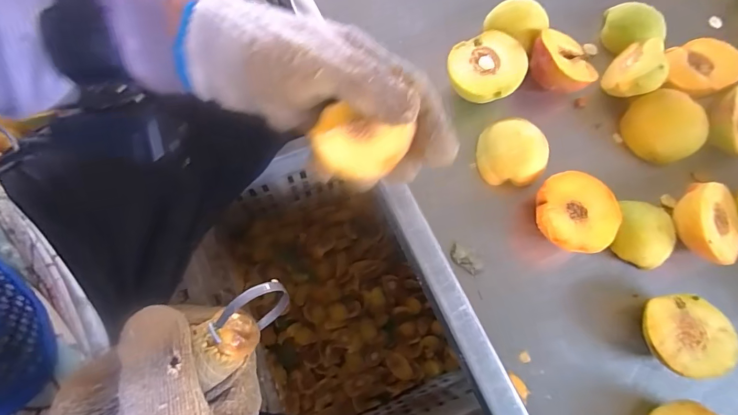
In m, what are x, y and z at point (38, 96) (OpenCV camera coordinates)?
(-0.188, -0.063, 0.232)

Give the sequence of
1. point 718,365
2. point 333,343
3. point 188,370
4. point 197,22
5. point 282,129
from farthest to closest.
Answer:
point 333,343 > point 718,365 > point 282,129 > point 197,22 > point 188,370

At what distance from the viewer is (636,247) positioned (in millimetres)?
333

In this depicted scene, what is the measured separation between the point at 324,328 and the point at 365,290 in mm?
85

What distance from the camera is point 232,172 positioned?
0.40m

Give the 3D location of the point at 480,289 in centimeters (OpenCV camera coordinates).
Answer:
(9.2, 6.7, 33.5)

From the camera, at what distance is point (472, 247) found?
0.34 metres

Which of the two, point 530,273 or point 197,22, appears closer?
point 197,22

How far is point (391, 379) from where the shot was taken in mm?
617

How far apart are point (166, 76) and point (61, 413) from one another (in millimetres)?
175

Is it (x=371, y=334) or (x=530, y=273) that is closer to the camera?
(x=530, y=273)

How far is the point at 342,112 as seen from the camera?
22.8 cm

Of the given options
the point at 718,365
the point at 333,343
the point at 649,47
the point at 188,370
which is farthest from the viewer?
the point at 333,343

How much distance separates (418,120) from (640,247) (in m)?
0.23

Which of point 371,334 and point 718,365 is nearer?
point 718,365

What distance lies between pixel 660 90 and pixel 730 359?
22.5cm

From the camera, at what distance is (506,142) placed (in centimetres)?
34.0

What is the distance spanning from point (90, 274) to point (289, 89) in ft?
0.80

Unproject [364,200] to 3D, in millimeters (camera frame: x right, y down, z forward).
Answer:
(-7, -12, 667)

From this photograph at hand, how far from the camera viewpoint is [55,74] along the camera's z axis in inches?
8.88

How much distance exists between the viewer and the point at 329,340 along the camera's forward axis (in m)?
0.60

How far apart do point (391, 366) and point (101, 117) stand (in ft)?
1.71

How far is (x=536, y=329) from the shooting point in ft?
1.08
